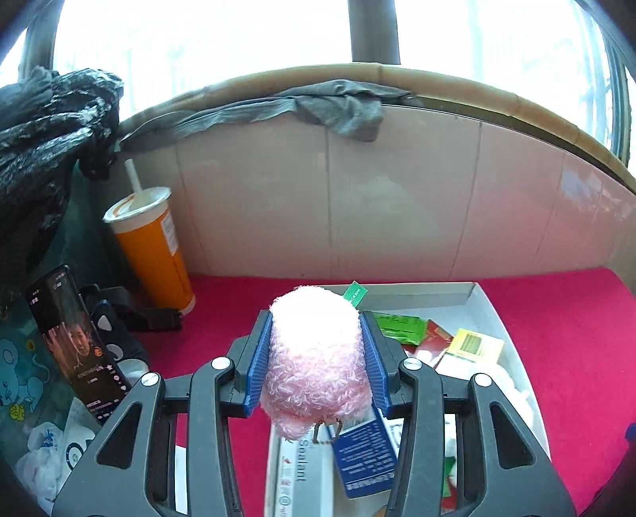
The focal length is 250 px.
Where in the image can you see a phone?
[78,346]

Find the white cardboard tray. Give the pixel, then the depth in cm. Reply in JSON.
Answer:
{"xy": [493, 314], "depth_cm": 24.2}

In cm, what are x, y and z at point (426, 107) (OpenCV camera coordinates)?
(13.9, -19.1, 23.8)

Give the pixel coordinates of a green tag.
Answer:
(355, 295)

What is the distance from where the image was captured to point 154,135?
24.2 centimetres

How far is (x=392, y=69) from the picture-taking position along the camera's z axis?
0.219 meters

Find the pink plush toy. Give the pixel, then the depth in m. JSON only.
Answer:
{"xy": [316, 358], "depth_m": 0.095}

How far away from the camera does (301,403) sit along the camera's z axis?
3.47 inches

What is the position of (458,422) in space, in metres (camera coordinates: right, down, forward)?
(0.051, 0.057, 0.061)

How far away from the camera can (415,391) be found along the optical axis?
6.3 centimetres

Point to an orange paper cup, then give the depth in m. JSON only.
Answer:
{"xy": [153, 251], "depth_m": 0.235}

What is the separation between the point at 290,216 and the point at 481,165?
0.887 feet

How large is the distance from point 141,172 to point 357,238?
13.07 inches

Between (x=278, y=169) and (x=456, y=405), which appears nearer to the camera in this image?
(x=456, y=405)

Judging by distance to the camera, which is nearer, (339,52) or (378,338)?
(378,338)

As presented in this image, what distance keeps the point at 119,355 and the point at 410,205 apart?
0.390 m

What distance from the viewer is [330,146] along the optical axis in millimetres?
260

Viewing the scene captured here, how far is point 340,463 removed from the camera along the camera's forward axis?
13.3 cm

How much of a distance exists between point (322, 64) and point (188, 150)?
19.9cm

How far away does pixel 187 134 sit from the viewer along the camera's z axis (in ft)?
0.792

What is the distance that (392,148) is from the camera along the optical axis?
256mm
